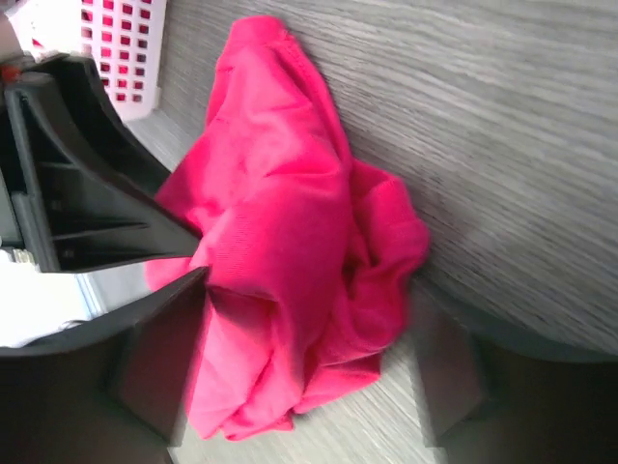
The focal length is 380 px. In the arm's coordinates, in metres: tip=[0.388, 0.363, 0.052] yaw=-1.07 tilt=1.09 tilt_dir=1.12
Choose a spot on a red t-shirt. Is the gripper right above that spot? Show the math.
Red t-shirt: pixel (291, 243)
Spot straight below the gripper: (303, 277)
Error right in the picture ≈ 0.011 m, ignoring height (the point only appears left of the landing spot because of the viewpoint)
Error up in the picture ≈ 0.016 m
Picture right, in the arm's axes = (cos(yaw), sin(yaw)) = (cos(-1.07), sin(-1.07)) = (0.480, -0.877)
Picture up, in the arm's axes = (-sin(yaw), cos(yaw)) = (0.877, 0.480)
Move = error right × picture right + error up × picture up = 0.011 × (0.480, -0.877) + 0.016 × (0.877, 0.480) = (0.019, -0.002) m
Target = tip + move = (0.388, 0.363) + (0.019, -0.002) = (0.407, 0.361) m
Length of the move = √(0.019² + (-0.002)²) = 0.019 m
Lined up (within 0.02 m)? 0.019 < 0.02, so yes
